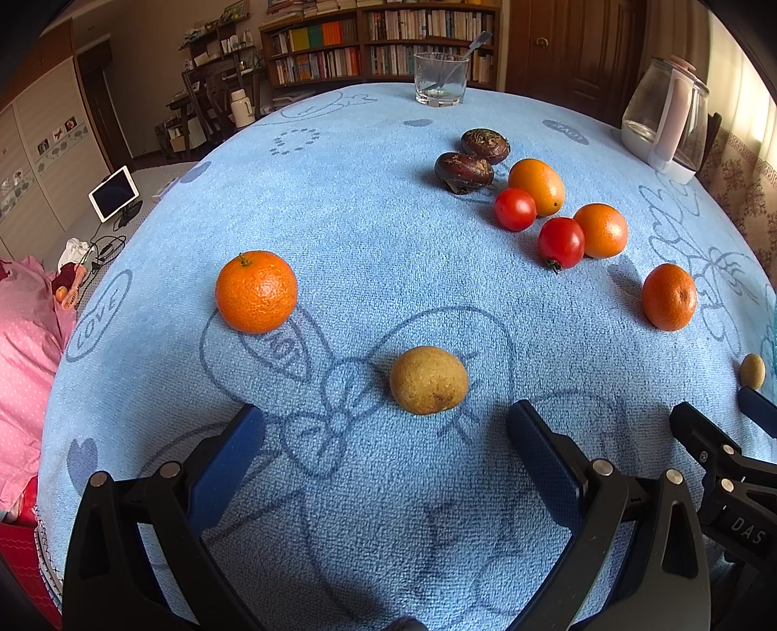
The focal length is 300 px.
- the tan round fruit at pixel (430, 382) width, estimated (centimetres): 2.7
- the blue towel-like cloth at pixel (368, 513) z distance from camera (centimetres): 8.5
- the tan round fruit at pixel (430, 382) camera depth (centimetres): 9.5
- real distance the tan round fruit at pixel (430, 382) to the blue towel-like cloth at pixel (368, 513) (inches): 2.0
